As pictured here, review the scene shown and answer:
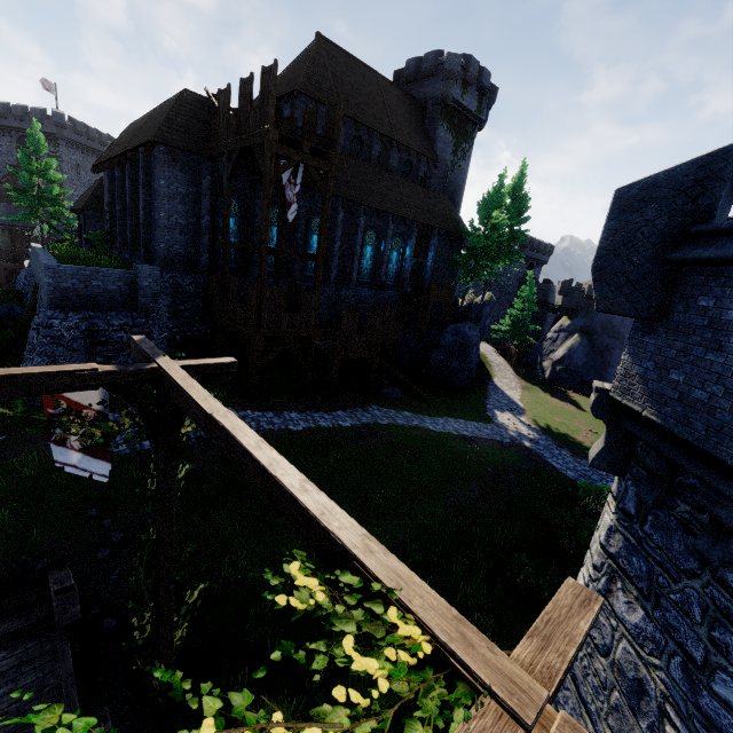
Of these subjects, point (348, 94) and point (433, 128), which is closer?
point (348, 94)

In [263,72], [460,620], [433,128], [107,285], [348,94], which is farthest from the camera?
[433,128]

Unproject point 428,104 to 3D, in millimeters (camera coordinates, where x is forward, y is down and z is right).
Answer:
(33719, -24077, 5743)

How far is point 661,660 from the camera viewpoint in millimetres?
4922

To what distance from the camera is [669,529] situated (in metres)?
5.10

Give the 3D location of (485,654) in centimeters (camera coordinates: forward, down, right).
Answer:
(209, 164, 68)

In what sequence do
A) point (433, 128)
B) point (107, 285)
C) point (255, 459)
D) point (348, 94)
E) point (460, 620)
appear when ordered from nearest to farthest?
point (460, 620)
point (255, 459)
point (107, 285)
point (348, 94)
point (433, 128)

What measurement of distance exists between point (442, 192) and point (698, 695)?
38628 millimetres

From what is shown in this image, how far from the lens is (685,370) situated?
15.3 ft

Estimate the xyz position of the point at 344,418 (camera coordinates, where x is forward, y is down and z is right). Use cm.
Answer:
(1820, 259, -111)

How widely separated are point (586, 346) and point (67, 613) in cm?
4545

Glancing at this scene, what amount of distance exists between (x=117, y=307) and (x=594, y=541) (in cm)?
2040

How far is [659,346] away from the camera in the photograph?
515cm

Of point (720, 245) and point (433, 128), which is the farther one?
point (433, 128)

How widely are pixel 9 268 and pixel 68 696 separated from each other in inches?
2200

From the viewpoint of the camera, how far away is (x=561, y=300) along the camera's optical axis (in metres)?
46.2

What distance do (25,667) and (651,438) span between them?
1077cm

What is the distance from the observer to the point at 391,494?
1552 cm

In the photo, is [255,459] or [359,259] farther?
[359,259]

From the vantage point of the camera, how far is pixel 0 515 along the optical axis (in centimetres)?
952

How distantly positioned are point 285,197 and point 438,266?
19587 mm

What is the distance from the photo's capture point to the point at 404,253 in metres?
31.0

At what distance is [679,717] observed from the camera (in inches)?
179
